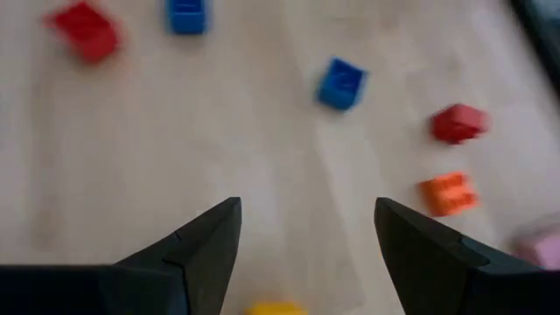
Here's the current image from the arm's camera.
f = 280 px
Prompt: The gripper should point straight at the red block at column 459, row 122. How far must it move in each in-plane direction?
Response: right 138 millimetres; up 1 millimetre

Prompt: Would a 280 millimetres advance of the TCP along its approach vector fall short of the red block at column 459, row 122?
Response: no

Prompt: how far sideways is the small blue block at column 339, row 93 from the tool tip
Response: right 35 millimetres

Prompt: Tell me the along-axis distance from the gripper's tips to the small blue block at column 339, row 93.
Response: 134 millimetres

